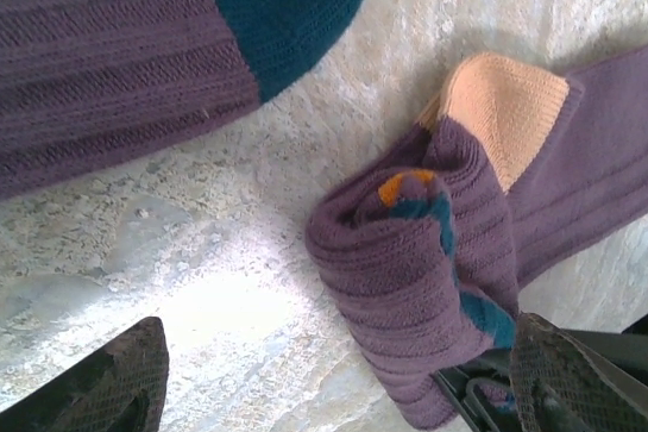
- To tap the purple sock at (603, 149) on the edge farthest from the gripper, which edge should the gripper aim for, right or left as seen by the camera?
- right
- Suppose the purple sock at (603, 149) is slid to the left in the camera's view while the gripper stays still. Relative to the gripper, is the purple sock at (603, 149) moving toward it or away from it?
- toward it
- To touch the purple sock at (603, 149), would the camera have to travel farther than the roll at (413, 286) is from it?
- yes
